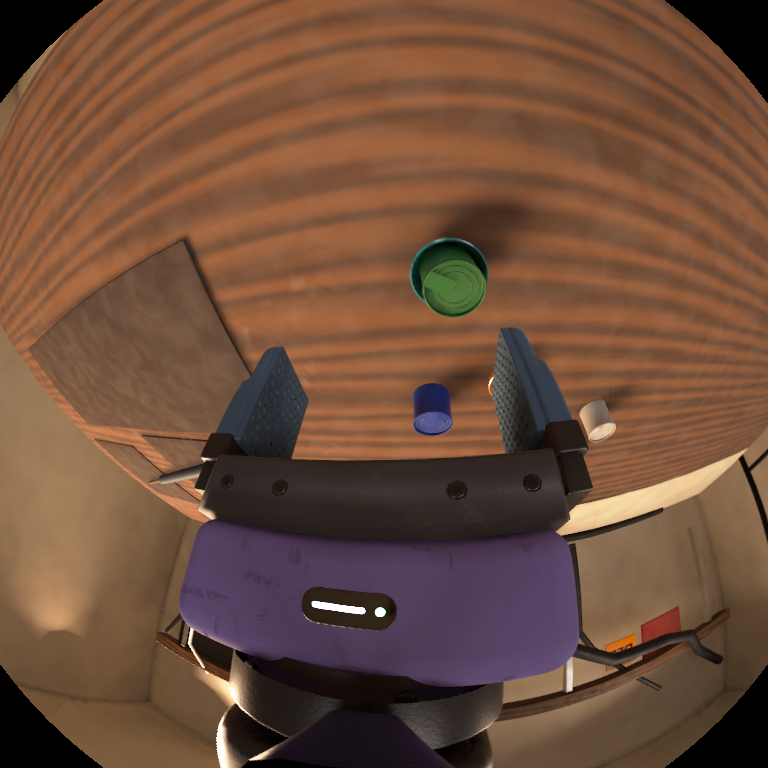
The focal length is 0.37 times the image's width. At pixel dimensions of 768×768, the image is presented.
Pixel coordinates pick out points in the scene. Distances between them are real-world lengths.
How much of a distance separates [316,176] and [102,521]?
98.27 inches

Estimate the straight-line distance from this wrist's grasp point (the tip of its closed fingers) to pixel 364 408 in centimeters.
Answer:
29.8

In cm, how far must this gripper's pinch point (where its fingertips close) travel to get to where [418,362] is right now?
22.7

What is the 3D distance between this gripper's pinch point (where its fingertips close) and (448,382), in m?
0.257

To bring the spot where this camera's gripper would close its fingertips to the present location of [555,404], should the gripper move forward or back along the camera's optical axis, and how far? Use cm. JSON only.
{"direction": "back", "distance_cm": 5.3}

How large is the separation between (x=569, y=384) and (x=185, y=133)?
56.7 centimetres

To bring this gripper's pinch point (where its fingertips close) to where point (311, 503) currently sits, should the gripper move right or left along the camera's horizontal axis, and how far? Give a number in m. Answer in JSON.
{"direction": "left", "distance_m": 0.021}

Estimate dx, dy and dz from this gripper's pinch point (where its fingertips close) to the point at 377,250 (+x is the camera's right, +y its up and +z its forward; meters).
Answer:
(-0.010, 0.121, 0.125)

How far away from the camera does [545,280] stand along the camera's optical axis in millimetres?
257

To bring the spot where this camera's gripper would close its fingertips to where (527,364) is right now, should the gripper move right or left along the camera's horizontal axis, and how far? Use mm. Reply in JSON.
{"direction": "right", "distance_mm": 47}

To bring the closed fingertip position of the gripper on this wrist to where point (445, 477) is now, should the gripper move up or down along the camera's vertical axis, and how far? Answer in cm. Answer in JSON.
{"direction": "down", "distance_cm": 2.9}

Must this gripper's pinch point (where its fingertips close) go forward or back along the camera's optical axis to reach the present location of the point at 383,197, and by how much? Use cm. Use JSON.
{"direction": "forward", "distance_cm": 8.7}

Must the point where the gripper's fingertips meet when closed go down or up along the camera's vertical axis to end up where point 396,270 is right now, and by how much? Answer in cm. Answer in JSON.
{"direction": "up", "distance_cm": 10.6}

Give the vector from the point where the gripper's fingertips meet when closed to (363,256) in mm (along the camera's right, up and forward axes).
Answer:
(-24, 117, 130)

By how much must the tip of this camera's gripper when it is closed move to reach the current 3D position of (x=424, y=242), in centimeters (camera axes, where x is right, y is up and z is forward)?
(3.5, 12.6, 11.5)

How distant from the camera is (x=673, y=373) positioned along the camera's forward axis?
0.317m

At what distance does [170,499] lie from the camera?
107.1 centimetres

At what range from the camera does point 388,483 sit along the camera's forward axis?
6.3 cm

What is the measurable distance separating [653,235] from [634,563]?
2402mm

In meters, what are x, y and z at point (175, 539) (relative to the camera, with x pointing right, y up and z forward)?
(-1.903, -1.419, 1.855)
